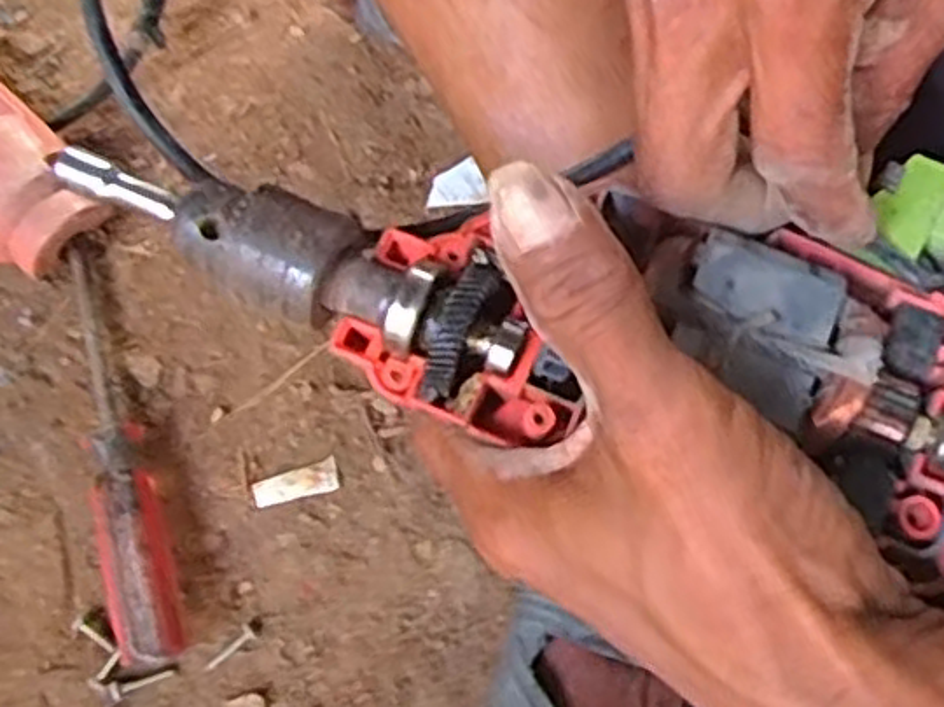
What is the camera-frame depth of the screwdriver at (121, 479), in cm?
35.1
